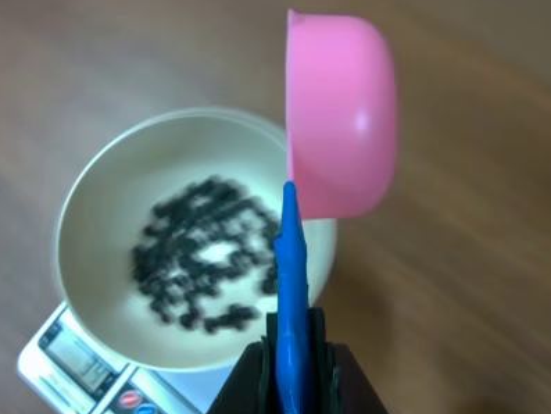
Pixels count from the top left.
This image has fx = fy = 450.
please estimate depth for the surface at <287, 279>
Around 3.5 inches.
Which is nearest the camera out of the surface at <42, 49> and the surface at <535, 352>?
The surface at <535, 352>.
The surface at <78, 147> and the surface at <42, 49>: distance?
Around 5.2 inches.
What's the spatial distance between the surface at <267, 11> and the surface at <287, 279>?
Around 17.5 inches.
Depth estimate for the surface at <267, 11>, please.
Around 18.7 inches.
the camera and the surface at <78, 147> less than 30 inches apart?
Yes.
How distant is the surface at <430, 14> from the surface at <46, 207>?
Around 16.2 inches.
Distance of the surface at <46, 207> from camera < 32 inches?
Yes.
